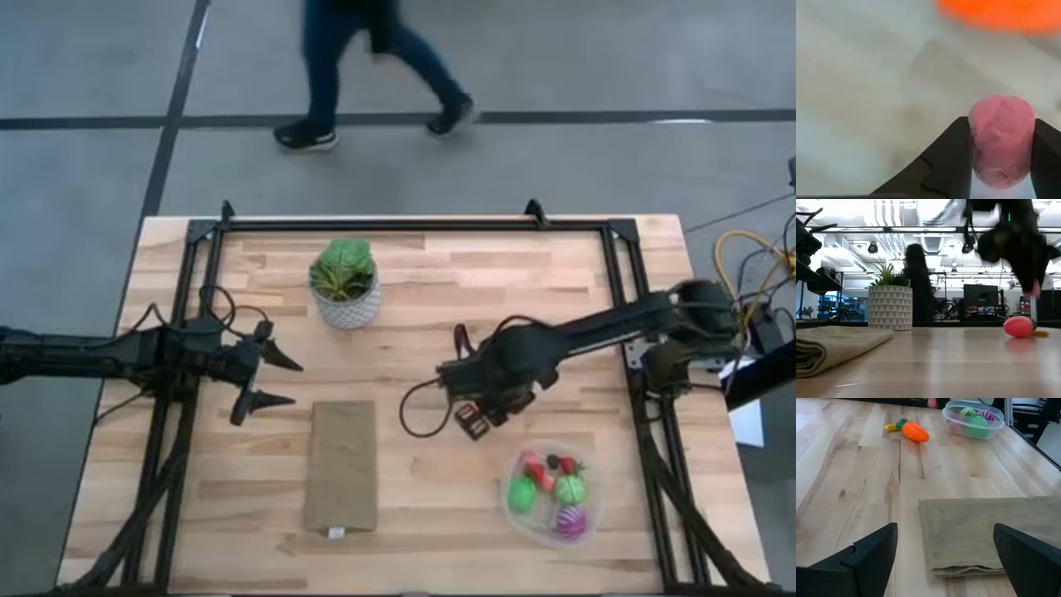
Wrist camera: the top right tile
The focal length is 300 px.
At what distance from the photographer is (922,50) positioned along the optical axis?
0.565 feet

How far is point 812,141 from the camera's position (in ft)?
0.720

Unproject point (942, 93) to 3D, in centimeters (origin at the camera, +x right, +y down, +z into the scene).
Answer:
(0.9, -0.4, 18.5)

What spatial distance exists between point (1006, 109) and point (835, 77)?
0.127 meters

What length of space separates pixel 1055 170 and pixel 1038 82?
104mm

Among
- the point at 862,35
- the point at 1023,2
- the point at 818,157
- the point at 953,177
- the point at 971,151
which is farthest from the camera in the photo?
the point at 818,157

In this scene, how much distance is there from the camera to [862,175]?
9.07 inches

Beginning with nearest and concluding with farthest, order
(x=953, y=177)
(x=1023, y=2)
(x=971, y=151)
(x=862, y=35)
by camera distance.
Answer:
(x=953, y=177), (x=971, y=151), (x=1023, y=2), (x=862, y=35)

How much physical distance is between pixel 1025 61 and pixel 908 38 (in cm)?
6.7

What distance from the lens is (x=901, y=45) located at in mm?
173

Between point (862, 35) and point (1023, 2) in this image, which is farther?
point (862, 35)

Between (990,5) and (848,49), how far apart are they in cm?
8.6

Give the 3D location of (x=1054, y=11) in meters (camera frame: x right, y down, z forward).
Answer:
(0.059, -0.041, 0.132)

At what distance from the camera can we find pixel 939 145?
8.3 centimetres

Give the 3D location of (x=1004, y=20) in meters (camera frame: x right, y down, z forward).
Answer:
(0.037, -0.039, 0.141)

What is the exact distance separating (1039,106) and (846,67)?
0.117 m

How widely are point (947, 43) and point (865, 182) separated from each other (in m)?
0.126

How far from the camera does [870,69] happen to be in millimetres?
183

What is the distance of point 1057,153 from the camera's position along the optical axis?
2.92 inches

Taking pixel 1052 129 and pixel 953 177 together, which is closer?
pixel 953 177

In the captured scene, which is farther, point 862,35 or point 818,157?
point 818,157

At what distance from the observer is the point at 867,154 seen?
219mm

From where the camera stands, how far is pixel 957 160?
0.073m
